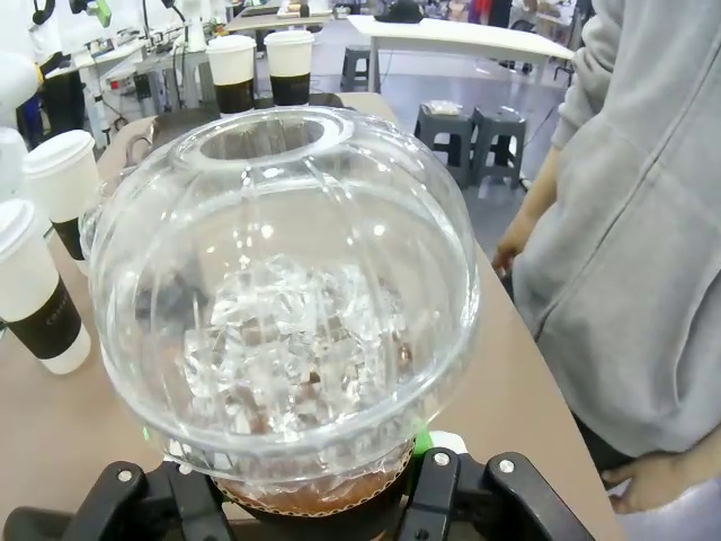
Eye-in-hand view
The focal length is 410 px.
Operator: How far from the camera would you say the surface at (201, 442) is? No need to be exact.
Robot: About 7 cm
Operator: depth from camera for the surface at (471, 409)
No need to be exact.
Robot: About 32 cm
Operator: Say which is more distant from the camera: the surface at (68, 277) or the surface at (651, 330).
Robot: The surface at (68, 277)
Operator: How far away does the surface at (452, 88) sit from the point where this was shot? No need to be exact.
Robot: About 373 cm
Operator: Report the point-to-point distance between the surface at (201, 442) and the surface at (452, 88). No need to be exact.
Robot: About 426 cm
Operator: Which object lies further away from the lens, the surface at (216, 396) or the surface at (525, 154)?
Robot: The surface at (525, 154)
